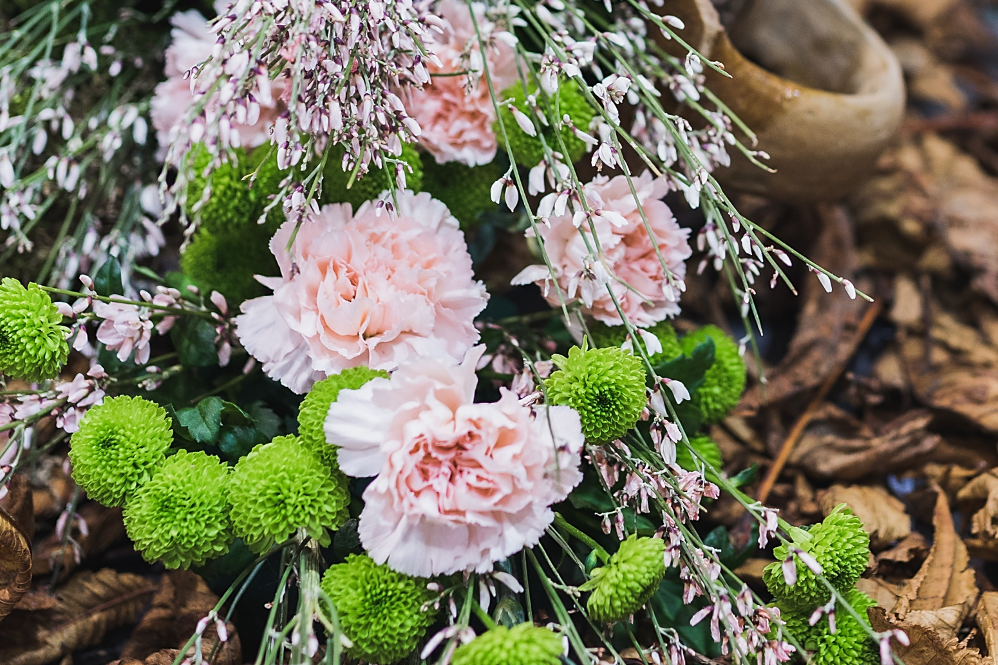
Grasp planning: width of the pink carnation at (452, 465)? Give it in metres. about 0.062m
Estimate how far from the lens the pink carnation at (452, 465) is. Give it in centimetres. about 52.7cm
